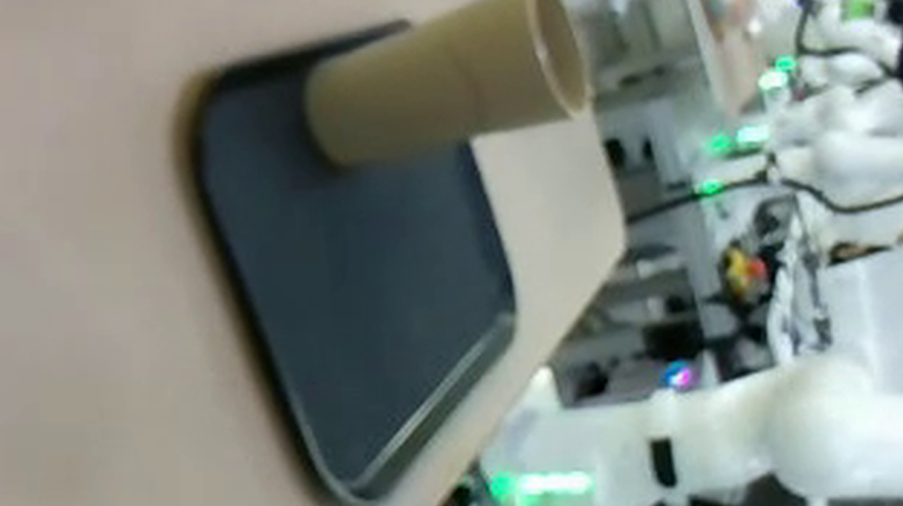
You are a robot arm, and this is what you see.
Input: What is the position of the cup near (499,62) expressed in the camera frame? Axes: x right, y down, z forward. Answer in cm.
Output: (2.3, -13.0, 56.2)
